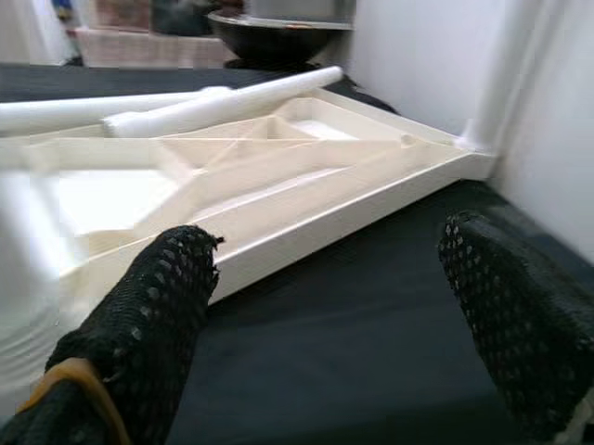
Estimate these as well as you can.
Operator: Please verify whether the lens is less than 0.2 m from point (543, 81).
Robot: No
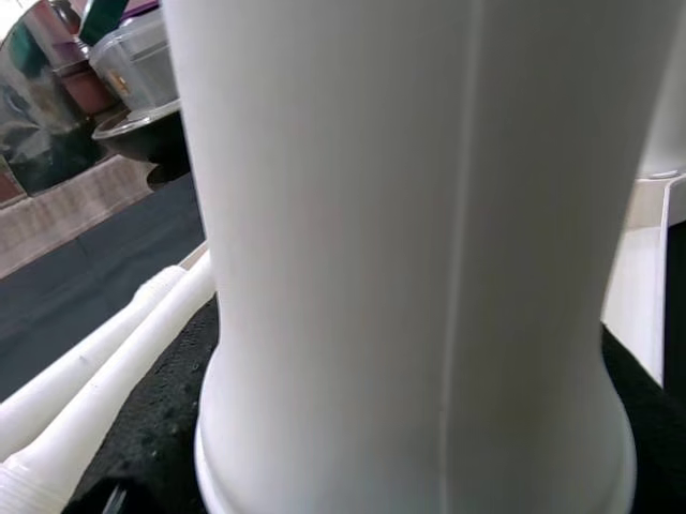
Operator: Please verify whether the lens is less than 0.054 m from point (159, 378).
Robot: No
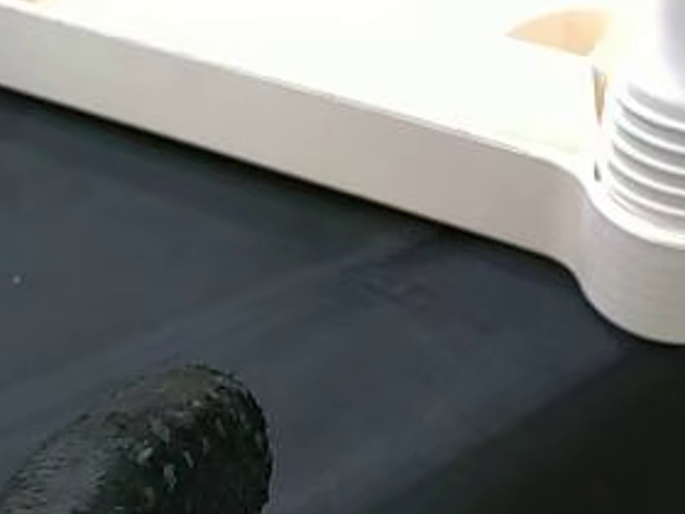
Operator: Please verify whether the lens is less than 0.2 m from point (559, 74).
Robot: No
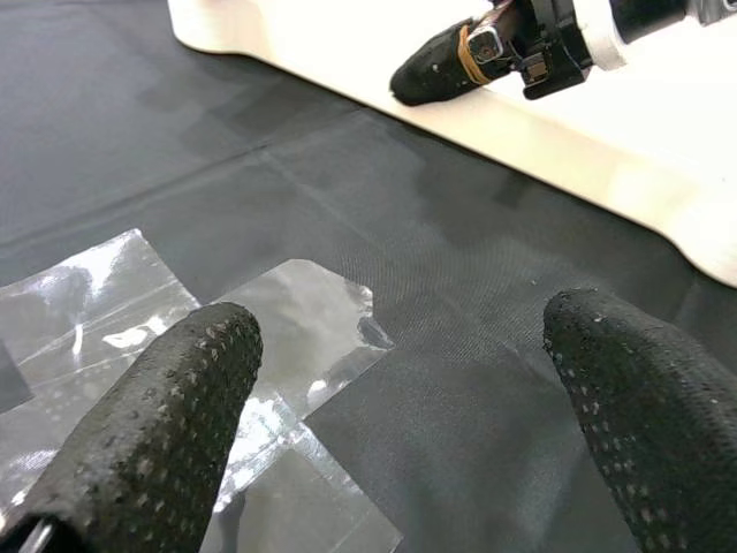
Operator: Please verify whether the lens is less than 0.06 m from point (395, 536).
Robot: No
